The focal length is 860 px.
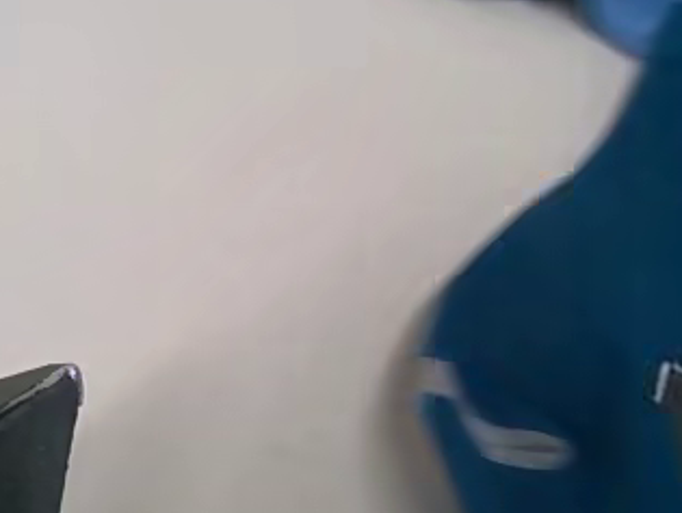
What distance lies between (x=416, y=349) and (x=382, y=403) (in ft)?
0.049

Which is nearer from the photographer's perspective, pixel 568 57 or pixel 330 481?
pixel 330 481

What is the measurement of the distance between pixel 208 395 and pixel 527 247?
65mm

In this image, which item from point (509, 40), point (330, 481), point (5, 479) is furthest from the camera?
point (509, 40)

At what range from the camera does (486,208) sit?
0.633ft

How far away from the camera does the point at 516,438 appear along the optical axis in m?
0.141

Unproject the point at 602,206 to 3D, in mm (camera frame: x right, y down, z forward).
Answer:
(54, -10, 183)

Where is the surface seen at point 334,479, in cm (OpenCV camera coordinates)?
(-0.1, 3.7, 14.0)

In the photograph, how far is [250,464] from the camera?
0.450ft

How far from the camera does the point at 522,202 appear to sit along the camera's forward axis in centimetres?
19.7

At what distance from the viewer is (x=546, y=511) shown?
0.441 ft

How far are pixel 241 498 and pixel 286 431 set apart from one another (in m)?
0.015

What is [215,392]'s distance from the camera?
14.5 cm

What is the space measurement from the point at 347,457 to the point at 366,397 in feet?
0.043

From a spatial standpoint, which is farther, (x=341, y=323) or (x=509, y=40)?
(x=509, y=40)

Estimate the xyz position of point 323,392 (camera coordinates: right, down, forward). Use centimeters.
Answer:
(-0.3, 2.4, 15.1)

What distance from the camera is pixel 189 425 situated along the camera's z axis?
13.8cm

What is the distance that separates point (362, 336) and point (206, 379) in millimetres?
32

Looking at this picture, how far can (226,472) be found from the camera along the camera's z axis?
5.29 inches

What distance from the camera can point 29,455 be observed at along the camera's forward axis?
0.080 metres

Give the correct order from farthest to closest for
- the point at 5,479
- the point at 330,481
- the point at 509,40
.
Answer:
the point at 509,40, the point at 330,481, the point at 5,479

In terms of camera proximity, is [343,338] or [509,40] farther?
[509,40]

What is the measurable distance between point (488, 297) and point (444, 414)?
2.5 cm
